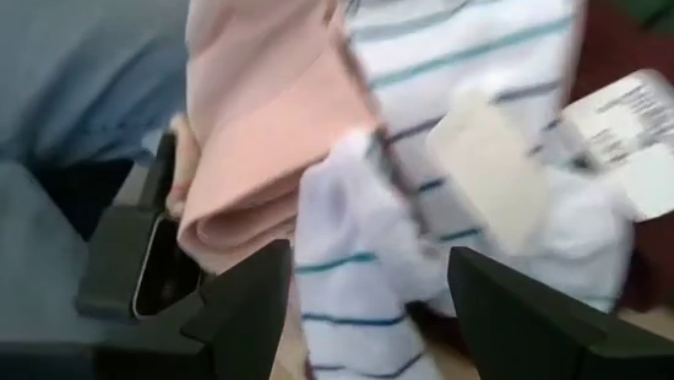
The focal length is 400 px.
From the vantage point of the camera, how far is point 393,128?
5.54 inches

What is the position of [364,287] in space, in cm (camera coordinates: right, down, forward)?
(0.9, 3.2, 12.8)

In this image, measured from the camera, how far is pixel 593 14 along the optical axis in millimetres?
157

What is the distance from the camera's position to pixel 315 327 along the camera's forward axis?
13.6 centimetres

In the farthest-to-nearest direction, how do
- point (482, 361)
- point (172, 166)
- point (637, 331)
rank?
point (172, 166) > point (482, 361) > point (637, 331)

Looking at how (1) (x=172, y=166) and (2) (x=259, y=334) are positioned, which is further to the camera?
(1) (x=172, y=166)

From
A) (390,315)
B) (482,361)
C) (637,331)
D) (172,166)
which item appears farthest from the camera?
(172,166)

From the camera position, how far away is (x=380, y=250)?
123 mm

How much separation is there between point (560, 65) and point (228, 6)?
0.434 ft

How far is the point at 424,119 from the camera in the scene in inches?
5.50

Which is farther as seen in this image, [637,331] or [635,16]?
[635,16]

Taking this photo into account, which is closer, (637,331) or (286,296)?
(637,331)

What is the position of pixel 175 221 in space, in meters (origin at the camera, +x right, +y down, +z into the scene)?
(-0.070, 0.014, 0.171)

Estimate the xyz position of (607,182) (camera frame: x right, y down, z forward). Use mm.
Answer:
(95, -3, 140)

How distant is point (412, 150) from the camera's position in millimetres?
139

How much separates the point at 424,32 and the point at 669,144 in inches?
3.80

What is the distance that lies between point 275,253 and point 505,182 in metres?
0.079

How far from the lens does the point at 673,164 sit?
0.141 meters

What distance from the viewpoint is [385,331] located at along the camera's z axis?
0.128 meters

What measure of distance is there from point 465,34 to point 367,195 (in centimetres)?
7.4

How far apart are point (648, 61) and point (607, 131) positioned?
0.109 ft

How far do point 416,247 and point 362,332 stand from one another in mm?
35

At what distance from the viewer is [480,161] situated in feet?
0.424
